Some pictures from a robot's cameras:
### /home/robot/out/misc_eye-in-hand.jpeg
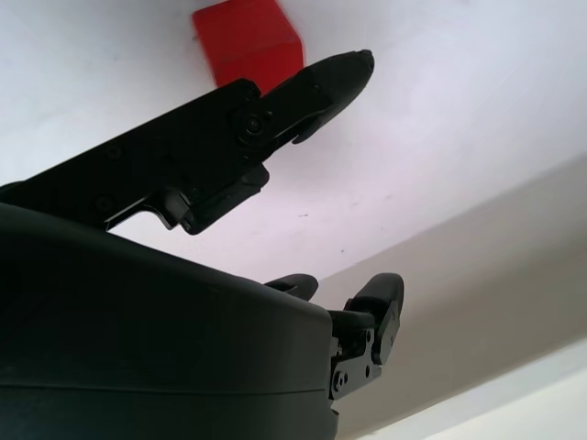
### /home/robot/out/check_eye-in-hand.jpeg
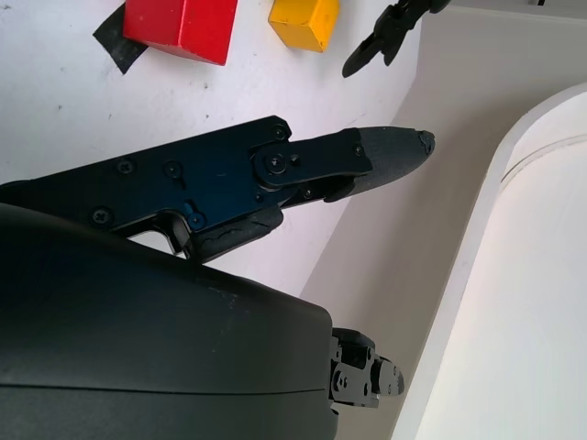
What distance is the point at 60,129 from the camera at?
about 205 mm
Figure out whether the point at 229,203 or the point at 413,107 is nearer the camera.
the point at 229,203
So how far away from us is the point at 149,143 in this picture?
about 262 mm
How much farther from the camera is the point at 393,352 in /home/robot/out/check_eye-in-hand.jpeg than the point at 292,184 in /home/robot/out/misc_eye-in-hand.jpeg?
334 mm
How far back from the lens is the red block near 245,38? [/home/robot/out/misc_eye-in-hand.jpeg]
about 176 mm
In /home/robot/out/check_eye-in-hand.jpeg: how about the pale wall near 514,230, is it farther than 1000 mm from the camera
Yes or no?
no
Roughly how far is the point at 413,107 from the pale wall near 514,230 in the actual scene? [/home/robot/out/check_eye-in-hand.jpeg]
about 377 mm
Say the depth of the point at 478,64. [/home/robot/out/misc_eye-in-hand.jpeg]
about 290 mm
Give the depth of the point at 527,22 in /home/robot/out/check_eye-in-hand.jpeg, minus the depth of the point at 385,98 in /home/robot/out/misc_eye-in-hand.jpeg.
759 mm
